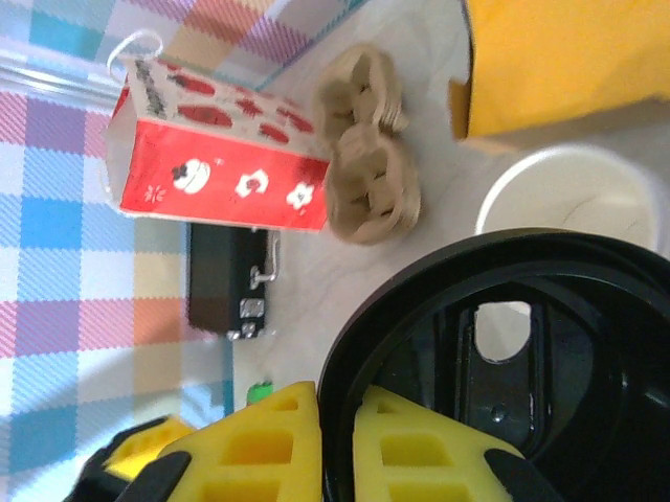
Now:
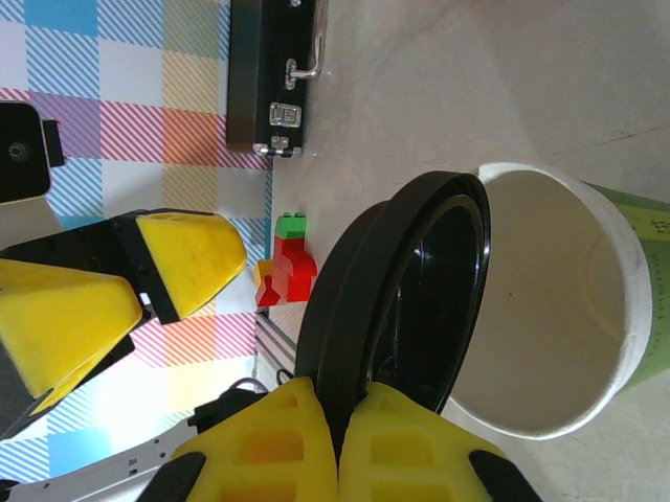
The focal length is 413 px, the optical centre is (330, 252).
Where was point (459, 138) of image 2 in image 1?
hidden
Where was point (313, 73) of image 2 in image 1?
[272, 277]
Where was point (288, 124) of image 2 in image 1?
[254, 314]
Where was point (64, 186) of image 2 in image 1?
[39, 378]
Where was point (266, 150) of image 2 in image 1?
[238, 335]
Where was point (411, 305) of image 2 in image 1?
hidden
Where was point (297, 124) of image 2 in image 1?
[261, 313]
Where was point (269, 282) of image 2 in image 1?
hidden
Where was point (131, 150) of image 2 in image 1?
[105, 338]
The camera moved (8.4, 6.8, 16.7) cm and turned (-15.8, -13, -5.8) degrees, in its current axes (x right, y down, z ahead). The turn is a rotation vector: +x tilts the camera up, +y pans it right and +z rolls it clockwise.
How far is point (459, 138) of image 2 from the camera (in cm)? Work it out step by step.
Match in image 1: hidden, so can't triangulate
Depth ~ 29.5 cm
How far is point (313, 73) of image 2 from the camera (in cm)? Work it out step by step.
Match in image 1: (272, 277)
Lens distortion: small
With the camera's turn undone = (272, 277) rotated by (15.8, 13, 5.8) degrees = (370, 160)
Parallax in y = 160 - 73 = 87 px
Pixels from centre = 160 - 252 = -92 px
Depth = (focal length * move down - pixels from centre * move ahead) / parallax = (413 * 6.8 - (-92) * 16.7) / 87 = (2808.4 - (-1536.4)) / 87 = 4344.8 / 87 = 49.9 cm
